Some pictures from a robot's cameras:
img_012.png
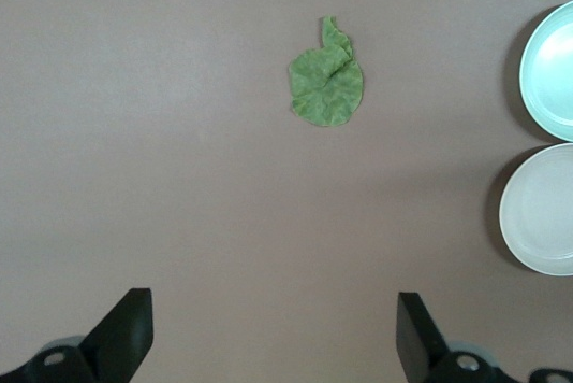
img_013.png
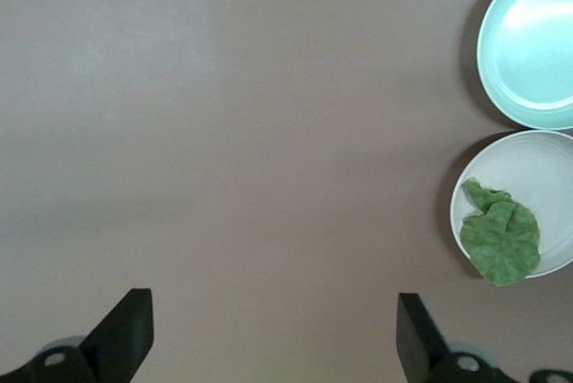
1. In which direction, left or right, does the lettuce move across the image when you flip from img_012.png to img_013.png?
right
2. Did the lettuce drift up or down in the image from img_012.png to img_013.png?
down
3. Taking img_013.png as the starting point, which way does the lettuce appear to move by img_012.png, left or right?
left
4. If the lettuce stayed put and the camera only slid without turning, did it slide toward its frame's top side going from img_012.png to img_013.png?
yes
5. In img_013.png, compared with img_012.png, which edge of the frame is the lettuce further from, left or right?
left
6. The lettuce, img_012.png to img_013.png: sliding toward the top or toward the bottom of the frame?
toward the bottom
